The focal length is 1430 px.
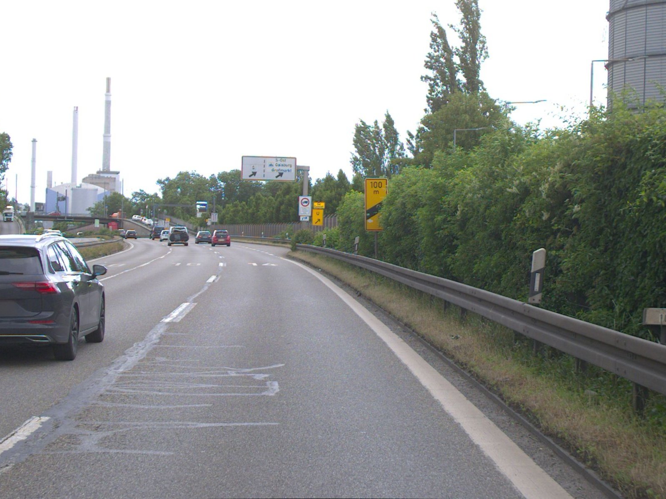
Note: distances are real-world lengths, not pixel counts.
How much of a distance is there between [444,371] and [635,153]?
3.45 m

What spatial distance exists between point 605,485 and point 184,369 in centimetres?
806

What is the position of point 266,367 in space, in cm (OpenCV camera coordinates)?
(-74, 131, 1593)

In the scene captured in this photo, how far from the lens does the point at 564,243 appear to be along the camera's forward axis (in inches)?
662

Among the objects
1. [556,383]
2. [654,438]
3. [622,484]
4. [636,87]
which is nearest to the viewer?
[622,484]

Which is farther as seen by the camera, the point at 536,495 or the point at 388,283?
the point at 388,283

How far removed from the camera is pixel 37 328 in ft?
47.4

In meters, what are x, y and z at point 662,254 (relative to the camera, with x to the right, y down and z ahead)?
(2.82, 0.04, 12.25)

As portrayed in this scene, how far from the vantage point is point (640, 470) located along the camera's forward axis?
326 inches

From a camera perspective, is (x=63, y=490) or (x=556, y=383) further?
(x=556, y=383)

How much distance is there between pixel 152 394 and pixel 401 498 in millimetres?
5384

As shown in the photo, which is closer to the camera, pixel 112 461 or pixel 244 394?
pixel 112 461

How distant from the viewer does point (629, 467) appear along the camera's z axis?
843cm

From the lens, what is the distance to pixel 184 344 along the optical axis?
62.6ft

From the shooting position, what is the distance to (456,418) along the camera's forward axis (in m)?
11.7

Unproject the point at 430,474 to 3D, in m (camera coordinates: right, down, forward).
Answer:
(0.61, 1.40, 8.96)

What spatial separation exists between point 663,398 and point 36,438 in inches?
175

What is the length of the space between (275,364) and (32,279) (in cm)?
315

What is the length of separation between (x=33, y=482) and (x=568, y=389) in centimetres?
517

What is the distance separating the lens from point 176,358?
17.0 metres

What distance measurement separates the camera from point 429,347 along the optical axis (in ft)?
61.7

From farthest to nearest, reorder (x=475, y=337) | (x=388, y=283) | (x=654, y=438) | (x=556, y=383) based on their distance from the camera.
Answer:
(x=388, y=283) → (x=475, y=337) → (x=556, y=383) → (x=654, y=438)

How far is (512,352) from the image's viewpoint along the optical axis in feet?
50.3
